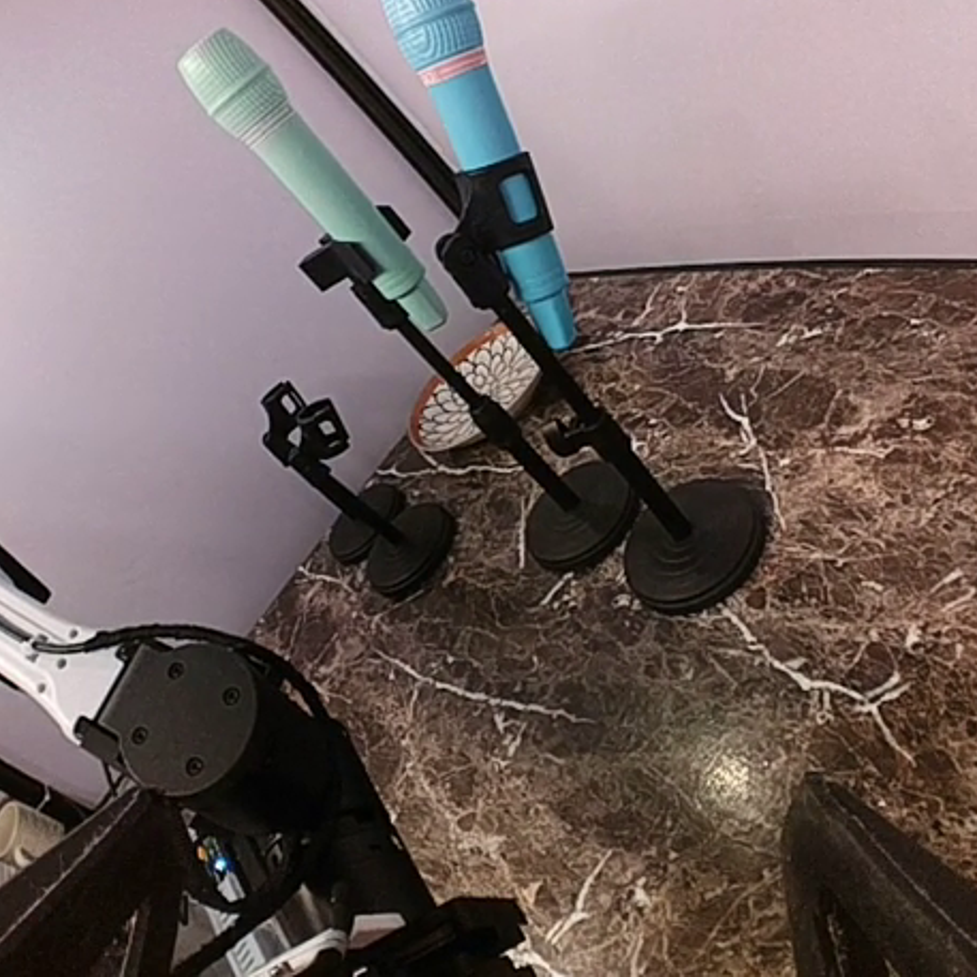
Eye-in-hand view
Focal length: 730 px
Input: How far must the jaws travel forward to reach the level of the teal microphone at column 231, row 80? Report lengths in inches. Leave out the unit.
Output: 14
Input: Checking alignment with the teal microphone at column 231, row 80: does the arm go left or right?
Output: left
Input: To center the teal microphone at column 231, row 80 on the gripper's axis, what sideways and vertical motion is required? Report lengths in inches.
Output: 5 to the left; 5 up
